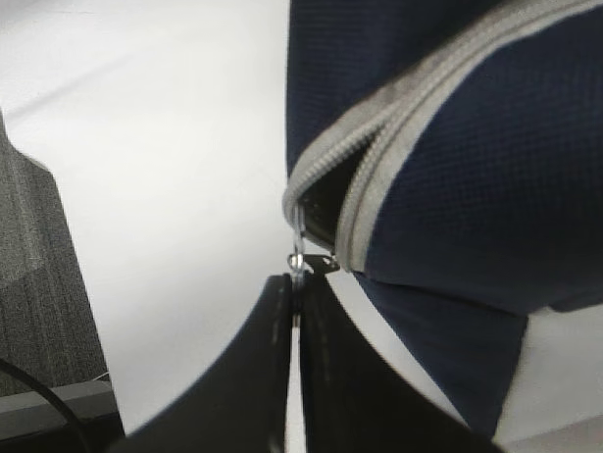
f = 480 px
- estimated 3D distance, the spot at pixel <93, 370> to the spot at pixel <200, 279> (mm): 1069
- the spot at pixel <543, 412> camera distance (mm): 221
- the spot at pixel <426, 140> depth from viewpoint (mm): 98
